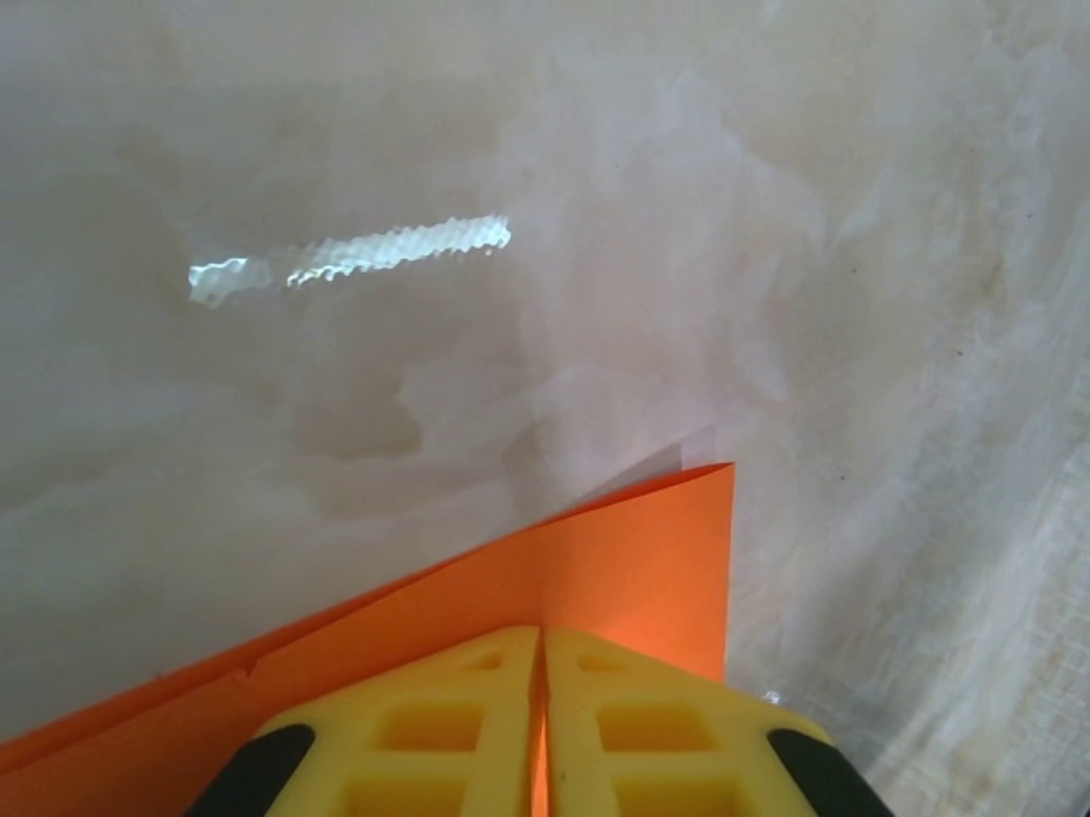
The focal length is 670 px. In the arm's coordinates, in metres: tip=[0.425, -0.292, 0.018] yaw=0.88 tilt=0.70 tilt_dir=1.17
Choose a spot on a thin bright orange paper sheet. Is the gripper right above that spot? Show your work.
Thin bright orange paper sheet: pixel (625, 569)
Spot straight below the gripper: (536, 656)
Gap right in the image ≈ 0.015 m
Gap up in the image ≈ 0.010 m
Image right, in the arm's axes = (cos(yaw), sin(yaw)) = (cos(0.88), sin(0.88)) = (0.637, 0.771)
Image up, in the arm's axes = (-sin(yaw), cos(yaw)) = (-0.771, 0.637)
Move = gap right · image right + gap up · image up = 0.015 · (0.637, 0.771) + 0.010 · (-0.771, 0.637) = (0.002, 0.018) m
New position = tip + move = (0.425, -0.292) + (0.002, 0.018) = (0.427, -0.274) m
Distance to move = √(0.002² + 0.018²) = 0.018 m
Lined up (within 0.02 m)? 0.018 < 0.02, so yes
